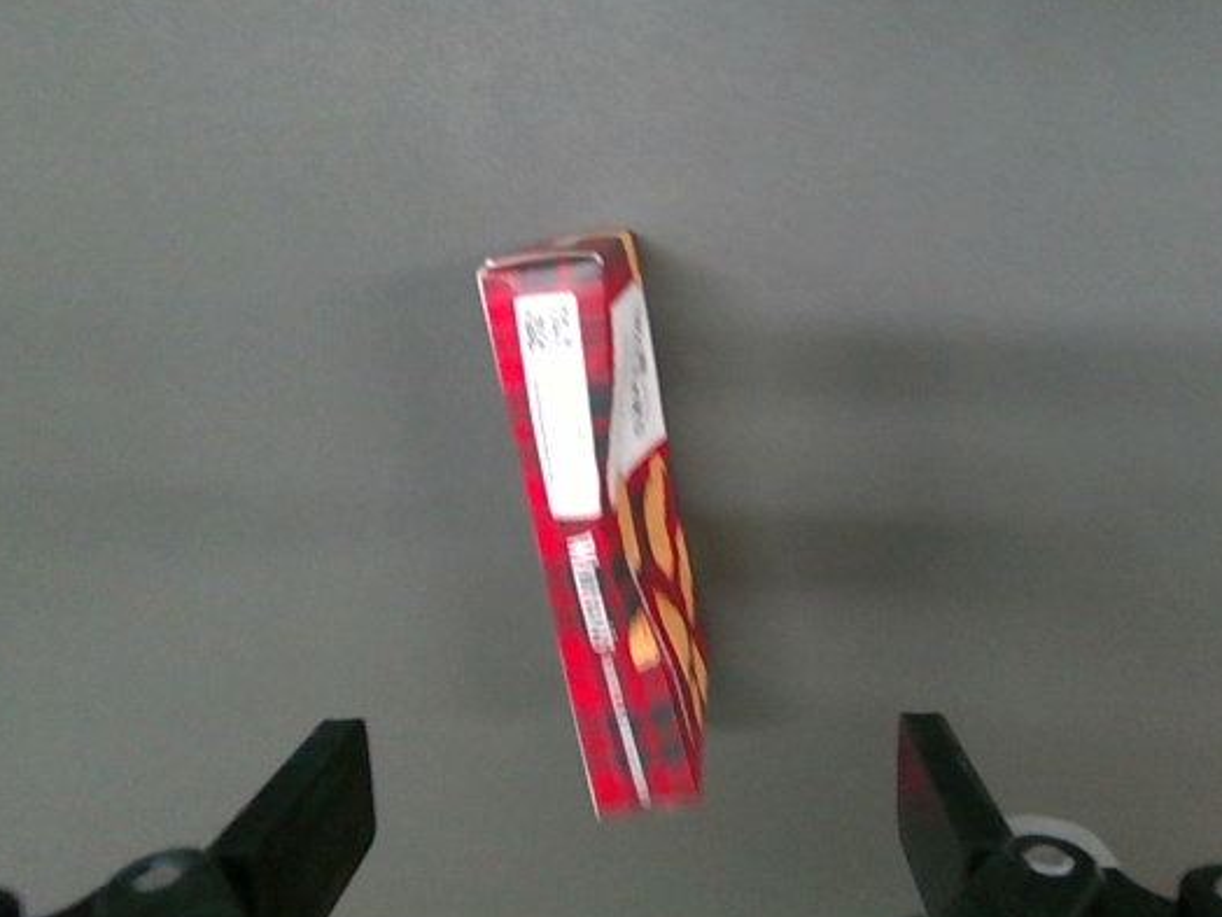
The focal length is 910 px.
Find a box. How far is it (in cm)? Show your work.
Location: (607, 512)
Opposite edges: (553, 244), (665, 805)
Apparent size = √((665 - 553)² + (805 - 244)²) = 572 px
Real size ≈ 21.2 cm
Depth = focal length · real size / apparent size = 910 · 21.2 / 572 = 33.7 cm
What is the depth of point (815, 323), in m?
0.387
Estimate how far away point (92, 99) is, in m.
0.370
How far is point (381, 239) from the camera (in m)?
0.384
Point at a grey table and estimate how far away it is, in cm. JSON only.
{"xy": [992, 208], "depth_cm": 37.0}
